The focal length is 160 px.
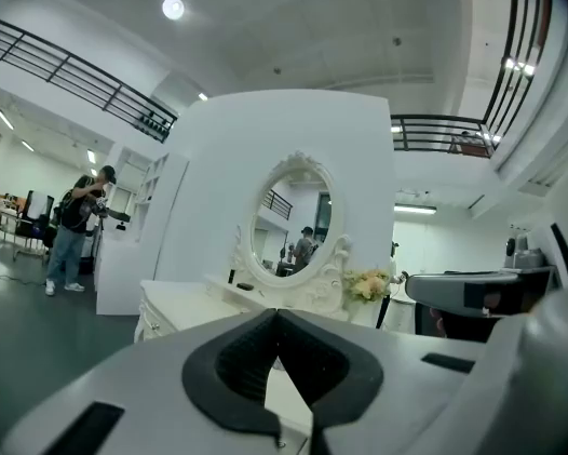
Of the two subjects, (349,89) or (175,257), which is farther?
(349,89)

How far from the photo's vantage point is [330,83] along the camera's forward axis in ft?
12.401

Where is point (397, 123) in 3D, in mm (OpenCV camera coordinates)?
(2102, -1904, 2377)

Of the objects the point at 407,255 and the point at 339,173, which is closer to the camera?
the point at 339,173

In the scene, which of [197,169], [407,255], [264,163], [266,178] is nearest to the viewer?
[266,178]

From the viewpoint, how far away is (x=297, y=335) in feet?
0.267

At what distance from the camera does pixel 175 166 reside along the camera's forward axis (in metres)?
1.580

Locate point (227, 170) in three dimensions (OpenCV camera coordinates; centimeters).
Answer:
(-45.6, -46.6, 123.8)

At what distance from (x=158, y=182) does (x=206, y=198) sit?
753 millimetres

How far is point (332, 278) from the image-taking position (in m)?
0.614

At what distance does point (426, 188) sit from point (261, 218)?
2.665 metres

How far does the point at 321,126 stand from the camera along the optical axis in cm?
88.7

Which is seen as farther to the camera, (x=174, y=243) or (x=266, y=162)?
(x=174, y=243)

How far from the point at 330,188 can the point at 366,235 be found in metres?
0.255

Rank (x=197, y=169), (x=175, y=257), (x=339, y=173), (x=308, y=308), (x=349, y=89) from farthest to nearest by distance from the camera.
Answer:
(x=349, y=89) → (x=197, y=169) → (x=175, y=257) → (x=339, y=173) → (x=308, y=308)

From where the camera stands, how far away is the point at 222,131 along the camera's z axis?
4.906 ft

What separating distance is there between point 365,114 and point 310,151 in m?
0.396

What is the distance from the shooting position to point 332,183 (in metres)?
0.714

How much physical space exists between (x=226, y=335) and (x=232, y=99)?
2357 mm

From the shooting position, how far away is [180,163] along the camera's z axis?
162.5cm

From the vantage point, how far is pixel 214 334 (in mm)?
70

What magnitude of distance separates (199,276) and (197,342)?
1.245 m

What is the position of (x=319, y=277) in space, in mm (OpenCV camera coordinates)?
(143, 201, 639)
